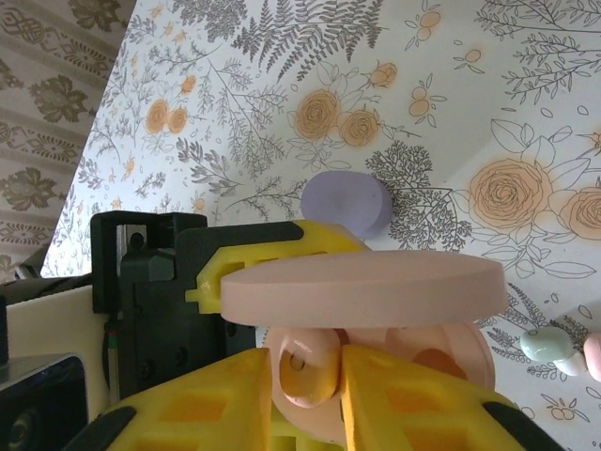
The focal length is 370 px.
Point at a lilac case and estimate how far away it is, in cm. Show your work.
Position in the image: (346, 204)
Edge pixels: (306, 185), (391, 216)
Span in the image = sqrt((391 - 306)**2 + (216 - 185)**2) = 90 px
Real span ~ 5.9 cm
Distance = focal length * real span / span in the image = 370 * 5.9 / 90 = 24.3 cm
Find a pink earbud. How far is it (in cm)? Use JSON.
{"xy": [310, 366], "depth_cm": 8.6}
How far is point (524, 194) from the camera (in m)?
0.20
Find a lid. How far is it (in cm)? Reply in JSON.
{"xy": [362, 287], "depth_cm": 6.0}
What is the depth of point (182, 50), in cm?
39.9
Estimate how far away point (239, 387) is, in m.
0.07
